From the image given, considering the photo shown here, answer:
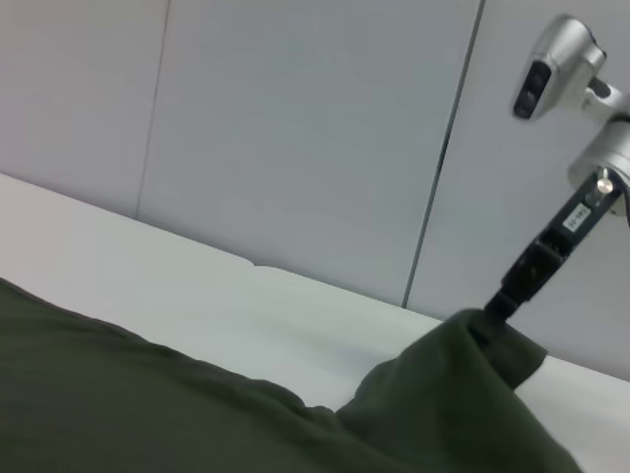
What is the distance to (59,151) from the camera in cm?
108.2

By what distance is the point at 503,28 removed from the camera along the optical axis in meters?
0.855

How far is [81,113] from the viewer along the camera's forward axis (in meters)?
1.060

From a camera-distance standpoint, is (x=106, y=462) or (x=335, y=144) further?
(x=335, y=144)

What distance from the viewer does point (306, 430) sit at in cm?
54.7

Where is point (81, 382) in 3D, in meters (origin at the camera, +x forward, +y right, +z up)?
(0.572, -0.166, -0.103)

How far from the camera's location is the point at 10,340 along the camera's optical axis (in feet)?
2.005

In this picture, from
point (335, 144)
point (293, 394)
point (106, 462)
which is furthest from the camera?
point (335, 144)

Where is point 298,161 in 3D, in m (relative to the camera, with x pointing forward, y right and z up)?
(0.954, -0.019, 0.087)

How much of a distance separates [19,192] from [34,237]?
0.187m

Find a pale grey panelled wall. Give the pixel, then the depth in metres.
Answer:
[298,109], 0.946 metres

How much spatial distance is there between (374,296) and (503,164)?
205 mm

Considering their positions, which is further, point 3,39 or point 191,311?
point 3,39

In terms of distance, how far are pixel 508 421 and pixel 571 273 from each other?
0.346m

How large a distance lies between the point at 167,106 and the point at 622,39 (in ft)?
1.694

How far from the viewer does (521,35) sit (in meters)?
0.849

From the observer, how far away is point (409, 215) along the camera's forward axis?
0.914 meters

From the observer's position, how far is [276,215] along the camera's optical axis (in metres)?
0.974
